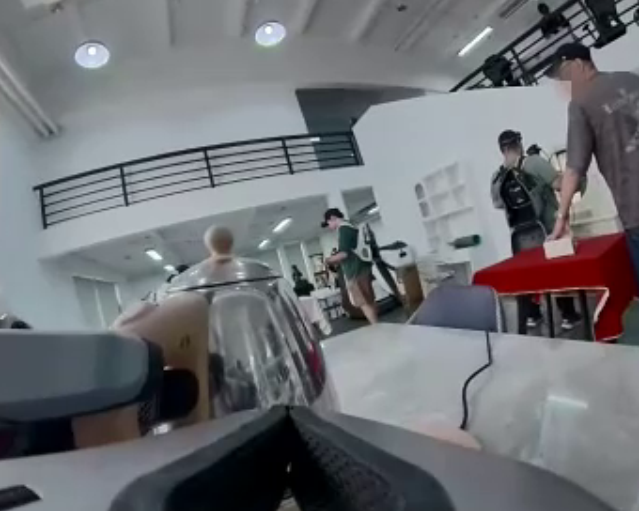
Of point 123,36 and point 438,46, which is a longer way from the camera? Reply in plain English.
The farther one is point 438,46.
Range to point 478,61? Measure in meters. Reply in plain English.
It's 6.01 meters away.
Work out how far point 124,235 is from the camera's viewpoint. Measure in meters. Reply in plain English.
That's 3.80 meters.
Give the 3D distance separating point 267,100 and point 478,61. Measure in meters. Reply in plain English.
Just about 5.47 meters.
